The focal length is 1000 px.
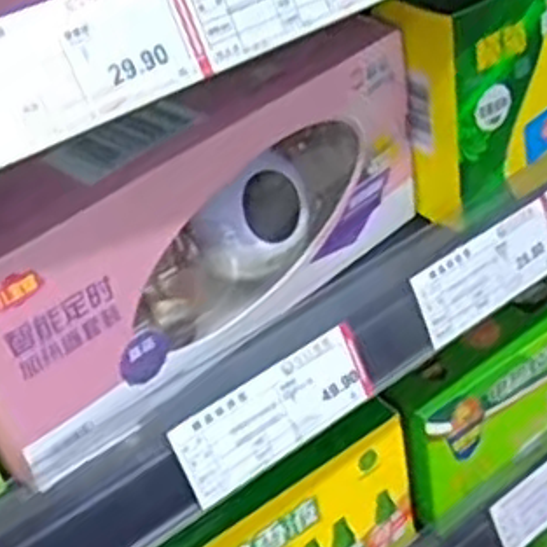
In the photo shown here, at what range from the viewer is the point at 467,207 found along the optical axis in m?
0.490

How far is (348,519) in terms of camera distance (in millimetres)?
544

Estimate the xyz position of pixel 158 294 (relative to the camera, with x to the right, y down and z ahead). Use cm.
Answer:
(-4.7, 0.9, 41.8)

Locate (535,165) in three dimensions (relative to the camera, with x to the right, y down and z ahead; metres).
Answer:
(0.132, -0.055, 0.498)

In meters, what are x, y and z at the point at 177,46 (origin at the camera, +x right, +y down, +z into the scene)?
(-0.030, -0.072, 0.327)

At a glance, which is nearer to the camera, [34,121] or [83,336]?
[34,121]

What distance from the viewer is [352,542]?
547mm

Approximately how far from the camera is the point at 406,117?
1.554 ft

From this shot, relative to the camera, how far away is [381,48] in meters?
0.448

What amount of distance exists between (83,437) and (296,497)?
0.482ft

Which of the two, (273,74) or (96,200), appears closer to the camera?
(96,200)

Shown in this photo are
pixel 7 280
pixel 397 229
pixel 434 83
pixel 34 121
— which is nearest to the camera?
pixel 34 121

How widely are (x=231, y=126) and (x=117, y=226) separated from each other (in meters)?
0.067

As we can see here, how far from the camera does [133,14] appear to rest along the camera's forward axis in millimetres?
318

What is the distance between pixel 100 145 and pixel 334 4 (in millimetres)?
108

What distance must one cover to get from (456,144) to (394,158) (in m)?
0.031

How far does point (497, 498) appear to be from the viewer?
0.596m

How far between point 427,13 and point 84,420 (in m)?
0.223

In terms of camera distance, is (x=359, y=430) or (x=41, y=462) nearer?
(x=41, y=462)

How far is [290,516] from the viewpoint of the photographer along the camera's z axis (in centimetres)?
51.0

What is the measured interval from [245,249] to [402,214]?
0.340ft

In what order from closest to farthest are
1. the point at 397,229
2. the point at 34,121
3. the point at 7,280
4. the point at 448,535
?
the point at 34,121 < the point at 7,280 < the point at 397,229 < the point at 448,535

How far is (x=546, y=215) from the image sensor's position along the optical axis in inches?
19.80
